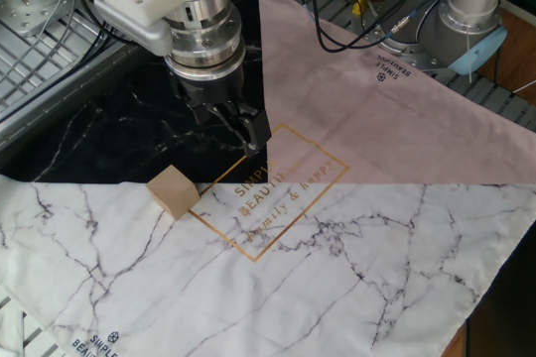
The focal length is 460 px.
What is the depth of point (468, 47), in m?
0.852
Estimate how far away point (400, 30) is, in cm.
96.2
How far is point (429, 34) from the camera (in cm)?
89.9
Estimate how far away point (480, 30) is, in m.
0.821
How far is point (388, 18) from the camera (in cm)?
96.5
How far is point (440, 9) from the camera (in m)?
0.851
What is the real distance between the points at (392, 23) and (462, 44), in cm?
17.4
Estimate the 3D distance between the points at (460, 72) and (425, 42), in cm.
9.4
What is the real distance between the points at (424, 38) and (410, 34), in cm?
4.0
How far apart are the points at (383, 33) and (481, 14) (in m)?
0.257
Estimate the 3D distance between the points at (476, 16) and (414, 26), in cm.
14.8
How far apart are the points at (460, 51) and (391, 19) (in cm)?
17.3
